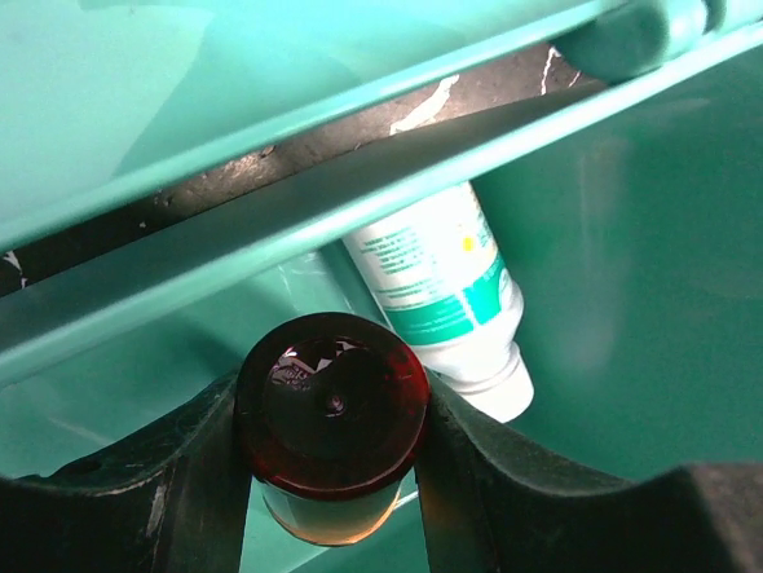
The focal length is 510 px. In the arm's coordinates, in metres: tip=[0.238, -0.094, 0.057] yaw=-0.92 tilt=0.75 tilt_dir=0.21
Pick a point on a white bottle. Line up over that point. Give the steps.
White bottle: pixel (440, 277)
Spot straight below the gripper: (333, 378)
Error right in the image ≈ 0.031 m
Error up in the image ≈ 0.029 m
Image right, in the arm's axes = (cos(yaw), sin(yaw)) = (cos(-0.92), sin(-0.92)) = (0.606, -0.796)
Image up, in the arm's axes = (-sin(yaw), cos(yaw)) = (0.796, 0.606)
Move = error right · image right + error up · image up = 0.031 · (0.606, -0.796) + 0.029 · (0.796, 0.606) = (0.042, -0.007) m
New position = tip + move = (0.238, -0.094) + (0.042, -0.007) = (0.280, -0.101) m
Length of the move = √(0.042² + (-0.007)²) = 0.043 m
Lined up before moving (within 0.02 m)? 0.043 ≥ 0.02, so no
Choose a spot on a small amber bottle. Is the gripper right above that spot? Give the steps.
Small amber bottle: pixel (333, 389)
Spot straight below the gripper: (333, 378)
Error right in the image ≈ -0.010 m
Error up in the image ≈ 0.008 m, ignoring height (the point only appears below the landing spot because of the viewpoint)
Image right, in the arm's axes = (cos(yaw), sin(yaw)) = (cos(-0.92), sin(-0.92)) = (0.606, -0.796)
Image up, in the arm's axes = (-sin(yaw), cos(yaw)) = (0.796, 0.606)
Move = error right · image right + error up · image up = -0.010 · (0.606, -0.796) + 0.008 · (0.796, 0.606) = (0.000, 0.013) m
New position = tip + move = (0.238, -0.094) + (0.000, 0.013) = (0.238, -0.081) m
Length of the move = √(0.000² + 0.013²) = 0.013 m
Lined up (within 0.02 m)? 0.013 < 0.02, so yes
